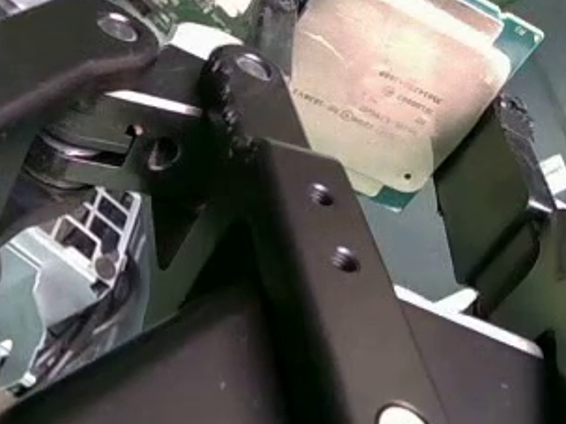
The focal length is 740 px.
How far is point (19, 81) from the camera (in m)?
0.087
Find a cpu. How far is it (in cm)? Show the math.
Pixel: (400, 94)
Edges: (295, 25), (473, 123)
Span in the image = √((473 − 295)² + (123 − 25)²) = 203 px
Physical span ≈ 4.1 cm
Distance = focal length × physical span / span in the image = 740 × 4.1 / 203 = 14.9 cm
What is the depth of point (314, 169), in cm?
9.2
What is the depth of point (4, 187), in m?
0.093
